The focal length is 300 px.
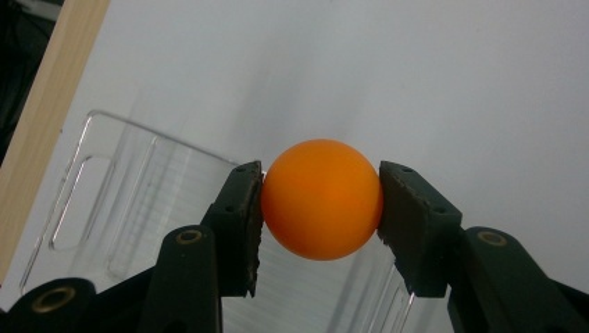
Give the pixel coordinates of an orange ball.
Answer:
(320, 199)

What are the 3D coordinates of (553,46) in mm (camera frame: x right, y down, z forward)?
(198, -92, 229)

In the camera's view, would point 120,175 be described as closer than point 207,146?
No

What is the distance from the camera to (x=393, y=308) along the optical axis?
239mm

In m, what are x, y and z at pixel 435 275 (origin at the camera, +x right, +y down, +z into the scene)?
(0.032, 0.025, 0.068)

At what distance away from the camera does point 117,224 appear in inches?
12.20

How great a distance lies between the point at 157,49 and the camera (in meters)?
0.317

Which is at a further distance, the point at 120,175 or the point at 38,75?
the point at 38,75

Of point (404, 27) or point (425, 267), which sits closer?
point (425, 267)

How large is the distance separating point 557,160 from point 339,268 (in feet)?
0.603

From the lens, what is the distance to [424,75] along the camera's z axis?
0.819 feet

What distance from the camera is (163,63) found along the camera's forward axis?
31.3 cm

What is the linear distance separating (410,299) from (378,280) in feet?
0.099

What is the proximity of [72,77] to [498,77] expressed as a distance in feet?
1.466

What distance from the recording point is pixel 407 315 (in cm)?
23.4

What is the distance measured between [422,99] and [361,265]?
0.146 meters

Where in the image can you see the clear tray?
[104,208]

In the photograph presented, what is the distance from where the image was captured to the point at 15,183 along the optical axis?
37.0cm

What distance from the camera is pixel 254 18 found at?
292mm
